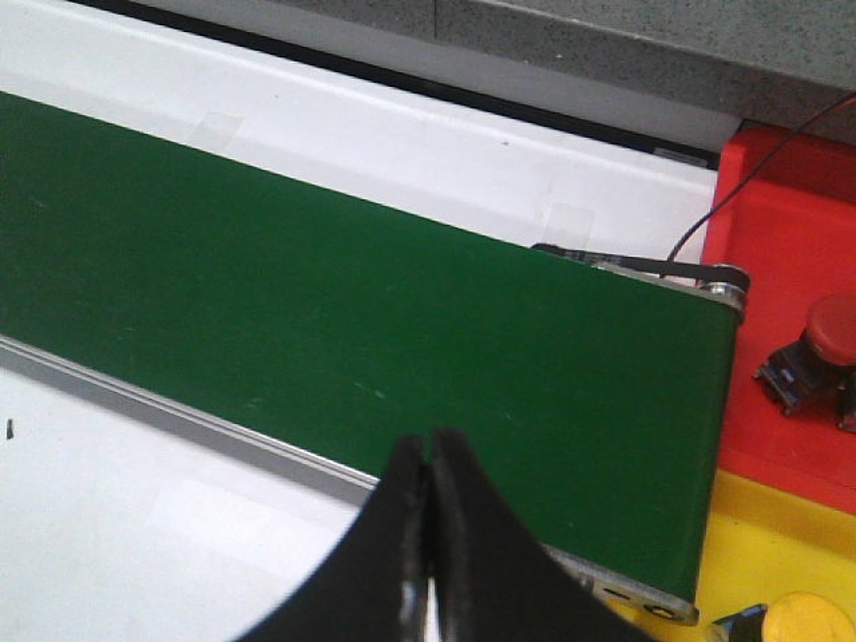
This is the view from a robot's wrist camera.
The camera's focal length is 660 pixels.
**Question:** In 3D, how far are the fingertips from the yellow button at pixel (797, 615)?
**Answer:** About 0.223 metres straight-line.

**Question:** Left or right: where is the red button at pixel (831, 328) relative to the jaws?
**Answer:** From what I can see, right.

**Question:** Give the horizontal offset in the image from the fingertips to the red tray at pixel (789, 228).
**Answer:** Roughly 0.244 metres right for the red tray.

**Question:** How far should the end effector advance along its axis to be level with the red tray?
**Answer:** Looks like 0.346 metres.

**Question:** Give the along-axis distance from the fingertip plane to the red button at pixel (831, 328).
**Answer:** 0.207 metres forward.

